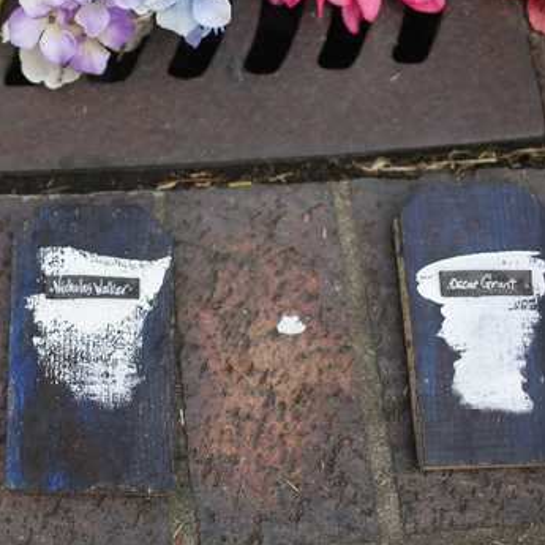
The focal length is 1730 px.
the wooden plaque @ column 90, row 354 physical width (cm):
8.3
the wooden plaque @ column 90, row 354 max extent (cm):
14.9
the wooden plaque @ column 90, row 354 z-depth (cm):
91.1
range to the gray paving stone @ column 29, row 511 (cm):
91.1
